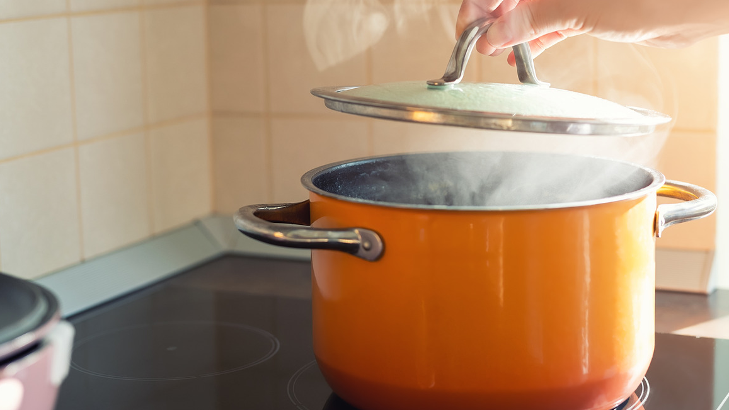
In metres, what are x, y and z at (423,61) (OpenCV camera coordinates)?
(0.08, -0.19, 1.18)

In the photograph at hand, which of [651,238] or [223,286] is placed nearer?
[651,238]

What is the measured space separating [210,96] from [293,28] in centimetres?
17

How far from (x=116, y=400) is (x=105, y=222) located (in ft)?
1.30

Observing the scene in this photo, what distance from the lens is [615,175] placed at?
77 centimetres

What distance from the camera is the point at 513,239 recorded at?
0.61 metres

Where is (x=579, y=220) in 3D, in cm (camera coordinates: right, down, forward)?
(15, 1, 62)

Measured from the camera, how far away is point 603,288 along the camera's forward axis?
64cm

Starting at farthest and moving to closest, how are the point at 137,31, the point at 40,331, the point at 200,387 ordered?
the point at 137,31 → the point at 200,387 → the point at 40,331

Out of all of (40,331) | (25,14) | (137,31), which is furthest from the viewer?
(137,31)

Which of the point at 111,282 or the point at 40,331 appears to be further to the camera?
the point at 111,282

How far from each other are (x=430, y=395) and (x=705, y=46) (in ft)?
2.02

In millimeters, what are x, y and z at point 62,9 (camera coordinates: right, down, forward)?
(-344, -224, 1040)

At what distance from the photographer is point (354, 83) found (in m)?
1.25

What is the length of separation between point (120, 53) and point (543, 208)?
2.33 feet

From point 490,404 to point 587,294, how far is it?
10 cm

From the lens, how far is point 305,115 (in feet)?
4.17

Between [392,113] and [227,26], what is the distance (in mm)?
713

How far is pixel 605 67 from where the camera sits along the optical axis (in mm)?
1086

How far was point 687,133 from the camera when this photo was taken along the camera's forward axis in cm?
106

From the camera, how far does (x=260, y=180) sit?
1.32 meters

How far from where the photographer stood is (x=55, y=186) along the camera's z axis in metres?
1.06
